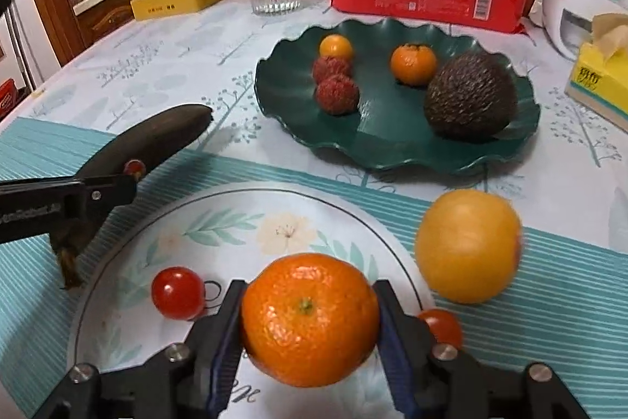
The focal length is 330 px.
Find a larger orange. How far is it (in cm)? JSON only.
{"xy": [309, 312], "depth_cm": 9.4}
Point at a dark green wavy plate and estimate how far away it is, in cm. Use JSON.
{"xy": [388, 134], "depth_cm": 23.1}
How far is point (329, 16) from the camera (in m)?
0.421
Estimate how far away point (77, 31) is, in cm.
94.3
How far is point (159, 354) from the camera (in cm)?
7.5
